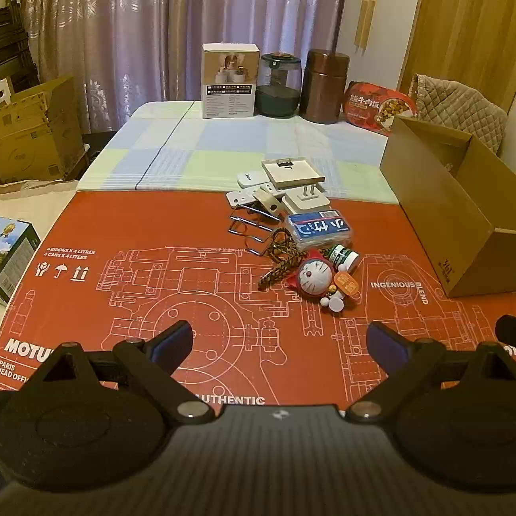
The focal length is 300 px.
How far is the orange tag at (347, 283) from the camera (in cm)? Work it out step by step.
Physical span ≈ 3.1 cm
Edges: (336, 273), (356, 292)
Apparent span = √((356 − 336)² + (292 − 273)²) = 28 px
Depth = focal length × physical span ÷ apparent span = 300 × 3.1 ÷ 28 = 33.2 cm
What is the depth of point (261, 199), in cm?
41.4
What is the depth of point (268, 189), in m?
0.469
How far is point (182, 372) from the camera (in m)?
0.269
